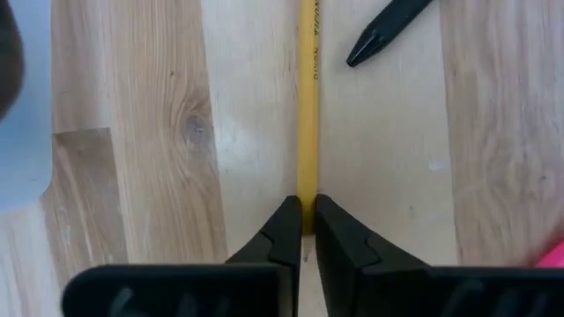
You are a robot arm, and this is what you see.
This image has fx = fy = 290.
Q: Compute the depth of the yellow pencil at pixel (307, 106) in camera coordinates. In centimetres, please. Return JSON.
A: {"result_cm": 8.8}
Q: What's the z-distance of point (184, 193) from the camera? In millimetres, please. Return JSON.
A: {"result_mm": 95}
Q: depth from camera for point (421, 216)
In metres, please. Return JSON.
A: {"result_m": 0.091}
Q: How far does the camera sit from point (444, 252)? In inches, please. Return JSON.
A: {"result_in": 3.6}
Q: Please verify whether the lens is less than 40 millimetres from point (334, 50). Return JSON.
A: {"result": false}
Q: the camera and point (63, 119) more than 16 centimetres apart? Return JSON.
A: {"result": false}
